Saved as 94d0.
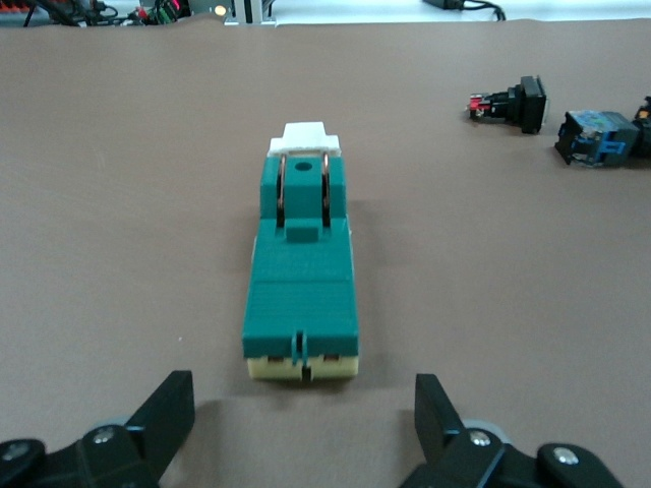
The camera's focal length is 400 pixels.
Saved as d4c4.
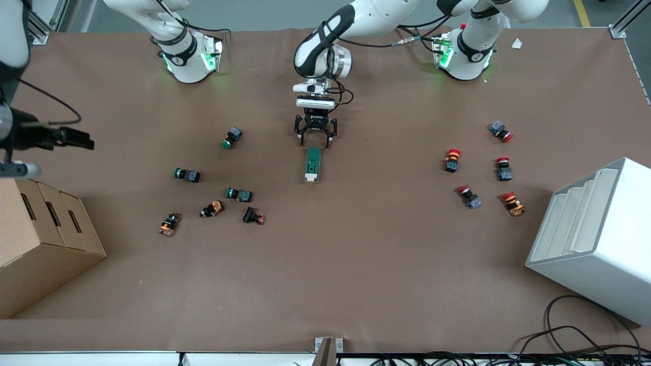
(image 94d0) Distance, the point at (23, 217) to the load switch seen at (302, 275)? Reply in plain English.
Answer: I get 7.7 inches.
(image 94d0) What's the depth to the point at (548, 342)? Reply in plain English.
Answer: I'd estimate 6.8 inches.
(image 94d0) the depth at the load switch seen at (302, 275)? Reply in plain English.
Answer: Approximately 6.4 inches.
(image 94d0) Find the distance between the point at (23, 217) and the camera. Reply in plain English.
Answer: The depth is 9.5 inches.
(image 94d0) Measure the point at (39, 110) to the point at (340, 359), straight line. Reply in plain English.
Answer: 15.2 inches
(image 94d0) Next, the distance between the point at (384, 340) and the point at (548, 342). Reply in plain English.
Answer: Straight line: 2.9 inches.
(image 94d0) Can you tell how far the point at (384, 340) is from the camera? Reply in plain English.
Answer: Close to 6.8 inches.
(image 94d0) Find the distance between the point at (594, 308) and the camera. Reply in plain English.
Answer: I'd estimate 7.4 inches.
